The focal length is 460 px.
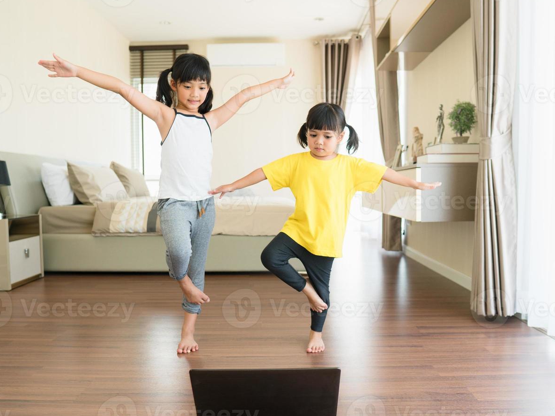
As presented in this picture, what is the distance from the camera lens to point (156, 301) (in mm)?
2826

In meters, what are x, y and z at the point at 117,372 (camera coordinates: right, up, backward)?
(-0.61, -0.63, -1.74)

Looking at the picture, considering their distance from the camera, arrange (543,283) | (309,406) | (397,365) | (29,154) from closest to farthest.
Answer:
(309,406)
(397,365)
(543,283)
(29,154)

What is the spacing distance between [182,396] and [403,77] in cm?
407

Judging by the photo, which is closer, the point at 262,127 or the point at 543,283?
the point at 543,283

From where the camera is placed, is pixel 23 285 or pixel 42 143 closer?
pixel 23 285

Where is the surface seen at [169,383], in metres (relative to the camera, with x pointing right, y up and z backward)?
(-0.39, -0.63, -1.63)

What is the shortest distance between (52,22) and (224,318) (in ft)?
11.7

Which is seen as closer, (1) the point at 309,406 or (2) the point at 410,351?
(1) the point at 309,406

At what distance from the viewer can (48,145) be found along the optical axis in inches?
171

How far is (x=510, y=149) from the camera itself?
2.35 meters

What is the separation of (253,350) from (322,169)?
83 centimetres

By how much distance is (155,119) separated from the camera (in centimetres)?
185

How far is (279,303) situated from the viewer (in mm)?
2769

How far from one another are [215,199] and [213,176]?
2.42m

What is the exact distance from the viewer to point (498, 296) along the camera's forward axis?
2.32 meters

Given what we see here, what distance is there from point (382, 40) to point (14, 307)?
3.91 m

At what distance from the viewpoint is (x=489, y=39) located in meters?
2.31

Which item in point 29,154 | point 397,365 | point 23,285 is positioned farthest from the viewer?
point 29,154

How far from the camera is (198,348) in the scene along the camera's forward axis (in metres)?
2.00

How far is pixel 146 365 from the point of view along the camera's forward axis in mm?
1805

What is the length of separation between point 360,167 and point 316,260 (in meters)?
0.43

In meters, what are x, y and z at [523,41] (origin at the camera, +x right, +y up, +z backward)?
(1.25, 0.84, -2.35)
